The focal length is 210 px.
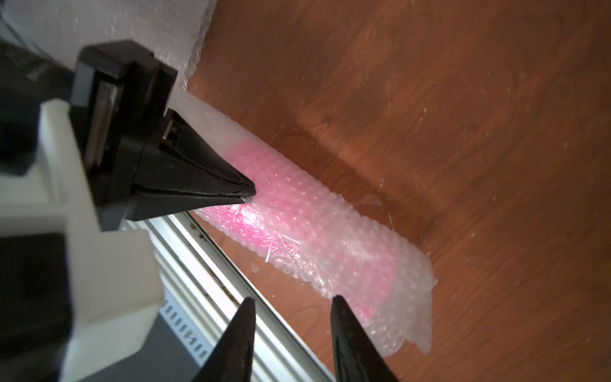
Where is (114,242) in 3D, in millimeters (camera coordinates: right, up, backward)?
(-57, -16, -67)

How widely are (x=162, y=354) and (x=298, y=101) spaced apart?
1.318 feet

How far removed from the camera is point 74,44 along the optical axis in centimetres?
30.5

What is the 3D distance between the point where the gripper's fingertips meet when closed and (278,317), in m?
0.204

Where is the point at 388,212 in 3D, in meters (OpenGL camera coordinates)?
(0.095, -0.023, -0.218)

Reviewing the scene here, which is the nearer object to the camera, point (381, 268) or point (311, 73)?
point (381, 268)

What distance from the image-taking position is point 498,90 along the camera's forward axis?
0.183 m

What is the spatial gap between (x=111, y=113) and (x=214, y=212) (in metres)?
0.107

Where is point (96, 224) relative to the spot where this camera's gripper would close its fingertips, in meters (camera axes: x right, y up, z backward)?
(-0.064, 0.040, 0.027)

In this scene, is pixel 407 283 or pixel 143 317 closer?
pixel 143 317

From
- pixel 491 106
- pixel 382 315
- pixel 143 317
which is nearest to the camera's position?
pixel 143 317

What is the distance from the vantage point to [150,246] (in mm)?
72

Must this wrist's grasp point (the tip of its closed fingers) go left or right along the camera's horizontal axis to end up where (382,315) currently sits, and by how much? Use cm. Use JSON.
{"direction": "right", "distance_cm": 6.5}

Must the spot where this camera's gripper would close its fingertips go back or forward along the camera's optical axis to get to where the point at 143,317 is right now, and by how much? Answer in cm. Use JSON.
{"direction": "back", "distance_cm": 3.0}

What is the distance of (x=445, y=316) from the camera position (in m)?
0.214

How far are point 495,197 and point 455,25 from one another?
0.145 meters

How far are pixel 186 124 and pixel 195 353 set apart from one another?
12.67 inches

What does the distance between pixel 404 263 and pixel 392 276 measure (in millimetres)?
15

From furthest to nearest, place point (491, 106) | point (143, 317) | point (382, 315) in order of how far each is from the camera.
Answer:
point (491, 106), point (382, 315), point (143, 317)

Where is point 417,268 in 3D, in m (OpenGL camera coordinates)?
(0.101, -0.062, -0.176)

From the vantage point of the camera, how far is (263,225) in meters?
0.174

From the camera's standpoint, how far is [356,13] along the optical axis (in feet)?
0.676

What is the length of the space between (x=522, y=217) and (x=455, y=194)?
0.179 ft

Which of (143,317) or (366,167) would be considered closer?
(143,317)

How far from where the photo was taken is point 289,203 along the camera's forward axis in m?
0.175

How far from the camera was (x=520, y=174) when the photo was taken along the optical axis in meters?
0.185

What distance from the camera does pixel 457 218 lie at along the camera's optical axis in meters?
0.202
